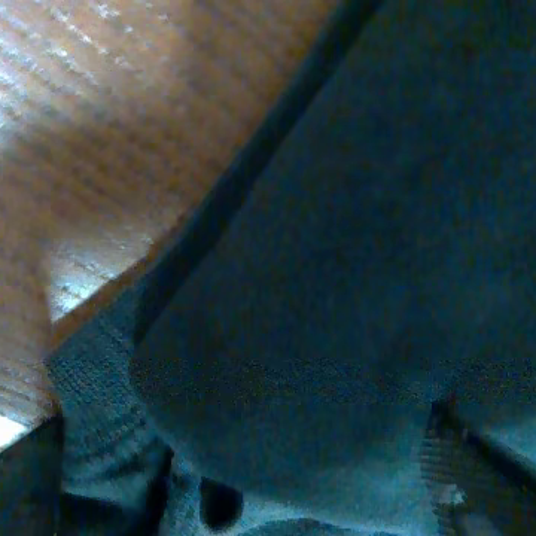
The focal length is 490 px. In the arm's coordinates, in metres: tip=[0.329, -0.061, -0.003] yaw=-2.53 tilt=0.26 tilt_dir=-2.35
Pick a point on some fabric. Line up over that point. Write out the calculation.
Fabric: pixel (435, 262)
Where the gripper would land: (240, 439)
Gap right in the picture ≈ 0.038 m
Gap up in the picture ≈ 0.035 m
Picture right, in the arm's axes = (cos(yaw), sin(yaw)) = (cos(-2.53), sin(-2.53)) = (-0.819, -0.574)
Picture up, in the arm's axes = (-sin(yaw), cos(yaw)) = (0.574, -0.819)
Move = gap right × picture right + gap up × picture up = 0.038 × (-0.819, -0.574) + 0.035 × (0.574, -0.819) = (-0.011, -0.050) m
New position = tip + move = (0.329, -0.061) + (-0.011, -0.050) = (0.318, -0.111) m
Distance to move = √((-0.011)² + (-0.050)²) = 0.051 m
Lined up before the move (within 0.02 m)? 0.051 ≥ 0.02, so no
